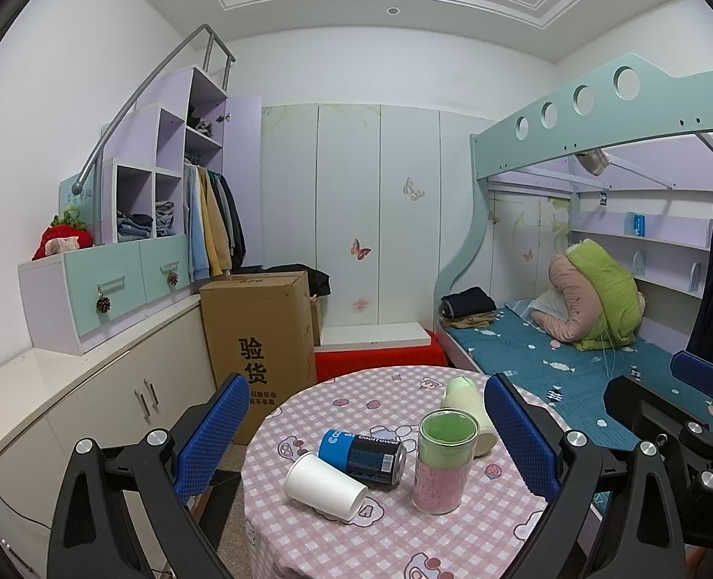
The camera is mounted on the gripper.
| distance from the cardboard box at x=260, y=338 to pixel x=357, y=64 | 184 centimetres |
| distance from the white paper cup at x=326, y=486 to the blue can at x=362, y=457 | 7 centimetres |
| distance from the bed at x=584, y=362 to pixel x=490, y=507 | 124 centimetres |
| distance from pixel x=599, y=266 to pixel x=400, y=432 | 156 centimetres |
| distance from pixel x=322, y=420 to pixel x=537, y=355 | 122 centimetres |
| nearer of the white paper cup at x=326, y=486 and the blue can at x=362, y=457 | The white paper cup |
